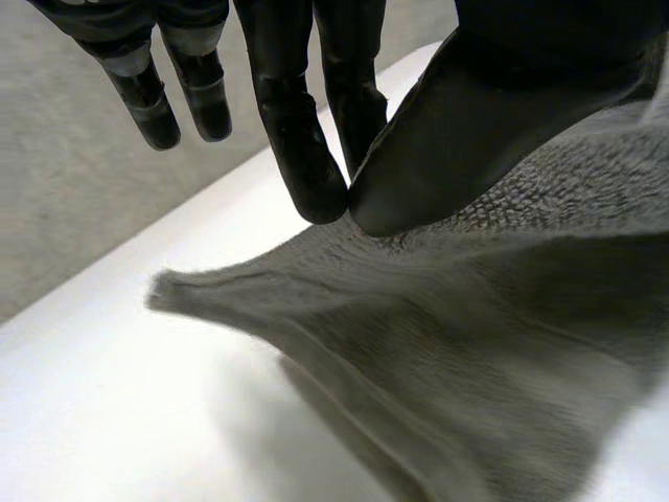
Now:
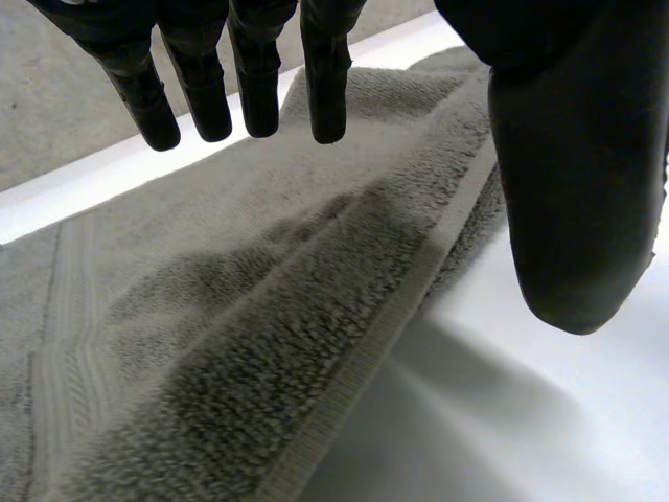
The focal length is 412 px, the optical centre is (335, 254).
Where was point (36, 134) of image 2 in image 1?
[65, 238]
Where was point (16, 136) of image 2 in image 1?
[47, 244]
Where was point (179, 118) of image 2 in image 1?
[195, 199]
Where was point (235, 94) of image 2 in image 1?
[243, 167]
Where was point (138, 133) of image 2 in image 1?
[158, 219]
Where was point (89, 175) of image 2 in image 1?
[133, 272]
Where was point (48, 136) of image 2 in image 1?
[76, 238]
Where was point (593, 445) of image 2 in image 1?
out of view
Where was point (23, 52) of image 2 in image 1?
[48, 166]
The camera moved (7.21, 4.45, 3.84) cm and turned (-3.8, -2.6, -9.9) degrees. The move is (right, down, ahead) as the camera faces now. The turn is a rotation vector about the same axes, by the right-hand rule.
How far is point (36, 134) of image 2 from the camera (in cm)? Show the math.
Match in image 1: (65, 238)
Lens distortion: small
Corrected for the turn = (65, 238) rotated by (3.8, 2.6, 9.9) degrees = (98, 168)
Parallax in x = 98 − 36 = 62 px
Pixels from centre = 98 − 335 = -237 px
Depth = (focal length × move right − pixels from centre × move ahead) ÷ parallax = (412 × 7.21 − (-237) × 3.84) ÷ 62 = (2970.52 − (-910.08)) ÷ 62 = 3880.6 ÷ 62 = 62.6 cm
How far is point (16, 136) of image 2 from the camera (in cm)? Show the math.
Match in image 1: (47, 244)
Lens distortion: small
Corrected for the turn = (47, 244) rotated by (3.8, 2.6, 9.9) degrees = (80, 171)
Parallax in x = 80 − 16 = 64 px
Pixels from centre = 80 − 335 = -255 px
Depth = (focal length × move right − pixels from centre × move ahead) ÷ parallax = (412 × 7.21 − (-255) × 3.84) ÷ 64 = (2970.52 − (-979.2)) ÷ 64 = 3949.72 ÷ 64 = 61.7 cm
